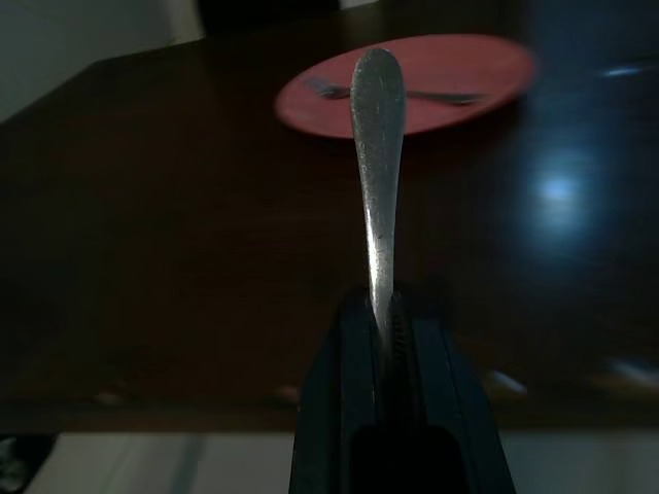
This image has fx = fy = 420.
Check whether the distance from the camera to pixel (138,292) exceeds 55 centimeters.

nope

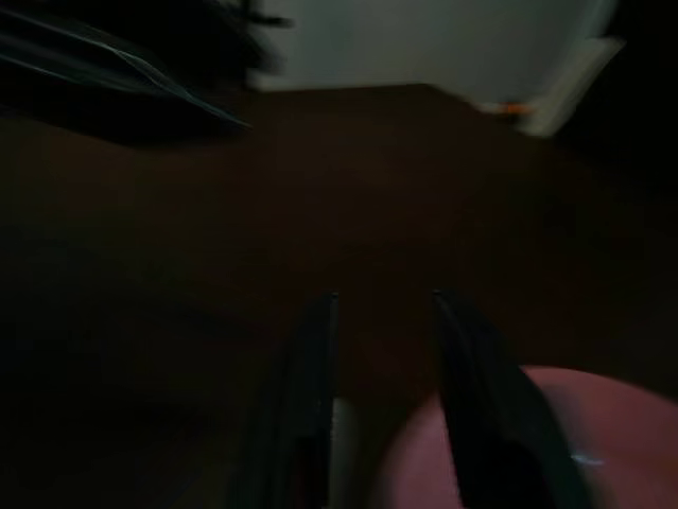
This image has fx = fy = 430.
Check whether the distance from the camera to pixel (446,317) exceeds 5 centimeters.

yep

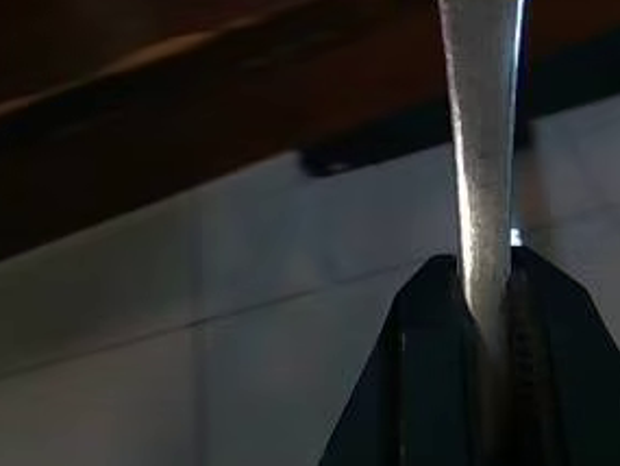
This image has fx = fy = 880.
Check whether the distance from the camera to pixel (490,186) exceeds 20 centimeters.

nope

